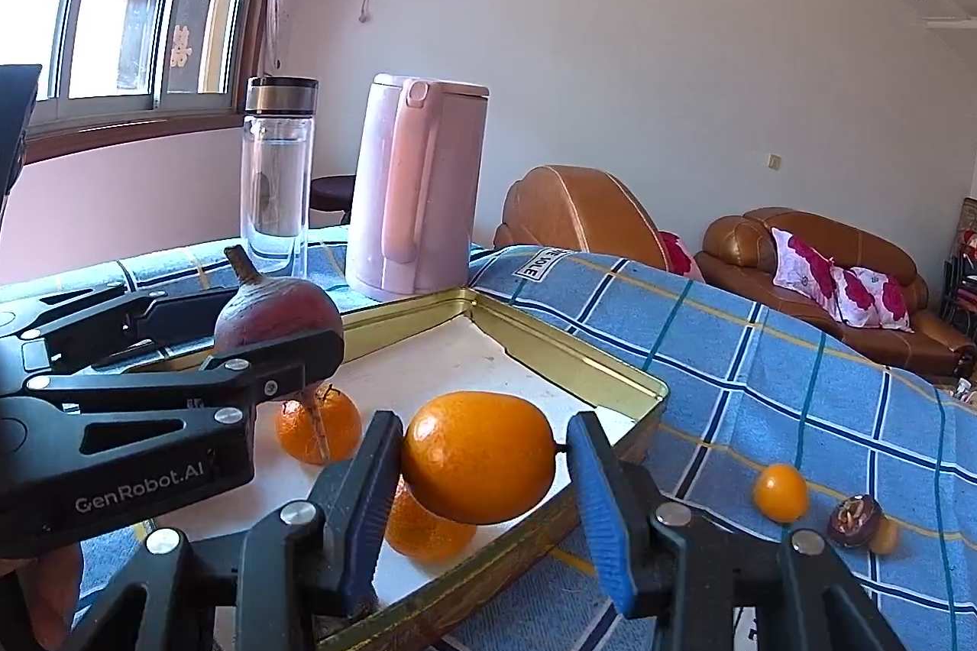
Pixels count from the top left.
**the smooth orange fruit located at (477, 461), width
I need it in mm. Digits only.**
37

